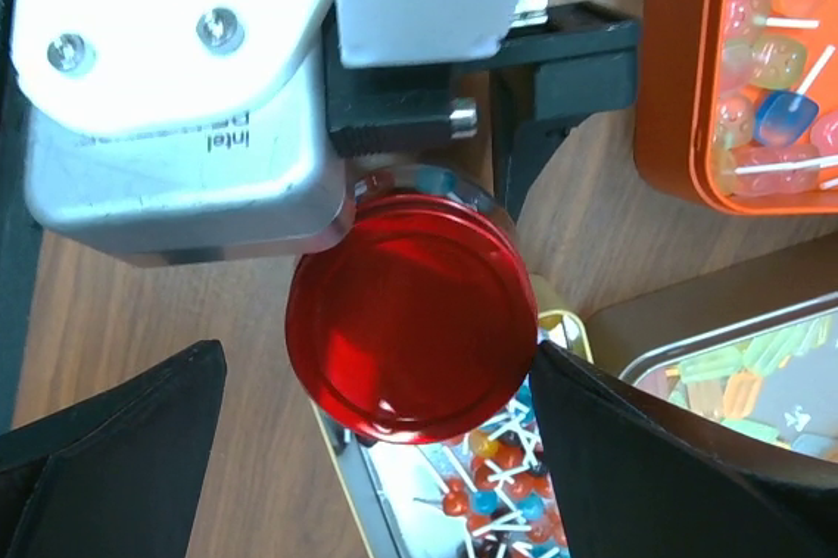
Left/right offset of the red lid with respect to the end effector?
right 1.0 cm
